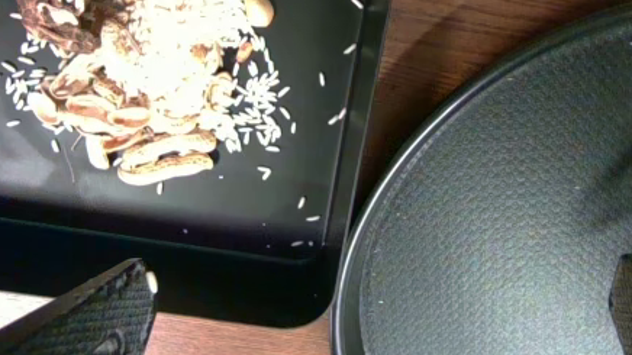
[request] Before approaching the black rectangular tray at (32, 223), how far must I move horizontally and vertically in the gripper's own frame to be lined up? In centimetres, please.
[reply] Move 19.1 centimetres to the left and 9.0 centimetres down.
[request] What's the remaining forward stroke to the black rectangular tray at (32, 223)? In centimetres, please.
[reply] 13.0 centimetres in the pointing direction.
